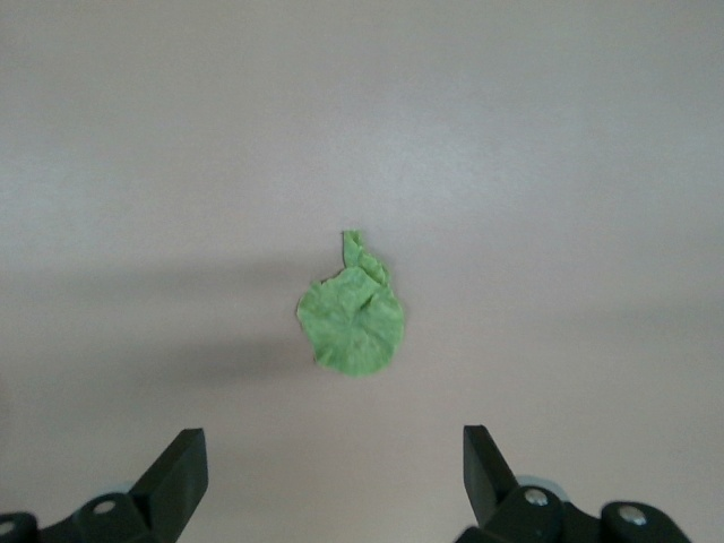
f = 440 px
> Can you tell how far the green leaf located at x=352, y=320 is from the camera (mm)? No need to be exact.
439mm
